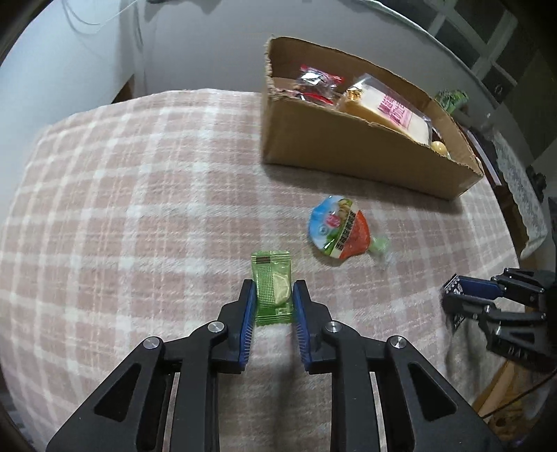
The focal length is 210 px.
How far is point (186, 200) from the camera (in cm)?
14.1
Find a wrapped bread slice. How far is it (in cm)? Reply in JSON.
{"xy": [386, 109], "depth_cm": 18.1}
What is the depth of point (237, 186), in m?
0.154
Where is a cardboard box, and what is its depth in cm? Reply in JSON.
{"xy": [348, 153], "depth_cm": 14.8}
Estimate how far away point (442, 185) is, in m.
0.174
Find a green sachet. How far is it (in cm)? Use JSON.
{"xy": [273, 285], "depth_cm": 12.5}
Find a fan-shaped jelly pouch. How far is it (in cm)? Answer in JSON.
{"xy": [337, 231], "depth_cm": 13.4}
